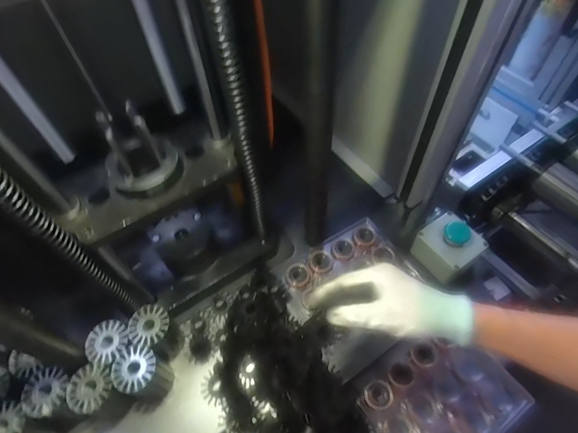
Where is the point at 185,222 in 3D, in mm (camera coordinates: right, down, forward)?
(-158, 9, 555)

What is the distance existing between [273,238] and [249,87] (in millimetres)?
248

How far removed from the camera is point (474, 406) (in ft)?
1.619

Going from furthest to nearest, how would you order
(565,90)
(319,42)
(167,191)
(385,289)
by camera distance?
1. (565,90)
2. (167,191)
3. (385,289)
4. (319,42)

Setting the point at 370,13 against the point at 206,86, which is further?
the point at 370,13

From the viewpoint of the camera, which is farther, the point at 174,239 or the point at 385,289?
the point at 174,239

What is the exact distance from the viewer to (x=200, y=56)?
36.0 cm

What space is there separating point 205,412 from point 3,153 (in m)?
0.386

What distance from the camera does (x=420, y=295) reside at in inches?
14.67

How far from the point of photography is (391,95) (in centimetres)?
56.4

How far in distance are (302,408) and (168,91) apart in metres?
0.397

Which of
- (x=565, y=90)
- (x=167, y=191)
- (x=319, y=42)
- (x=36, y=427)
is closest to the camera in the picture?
(x=319, y=42)

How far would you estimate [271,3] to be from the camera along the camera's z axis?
0.458 metres

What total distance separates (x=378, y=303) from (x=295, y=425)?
193 millimetres

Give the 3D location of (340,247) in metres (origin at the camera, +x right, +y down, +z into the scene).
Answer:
(0.085, 0.050, 0.595)

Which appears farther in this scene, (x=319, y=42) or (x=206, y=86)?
(x=206, y=86)

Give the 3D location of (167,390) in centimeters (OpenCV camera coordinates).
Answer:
(-16.6, 23.6, 49.1)

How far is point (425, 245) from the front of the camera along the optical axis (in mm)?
557

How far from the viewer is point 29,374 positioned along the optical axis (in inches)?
17.55

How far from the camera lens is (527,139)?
0.694 m

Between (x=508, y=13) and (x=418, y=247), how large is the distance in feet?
1.105

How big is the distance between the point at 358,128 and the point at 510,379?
46.1 cm

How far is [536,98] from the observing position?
878 mm
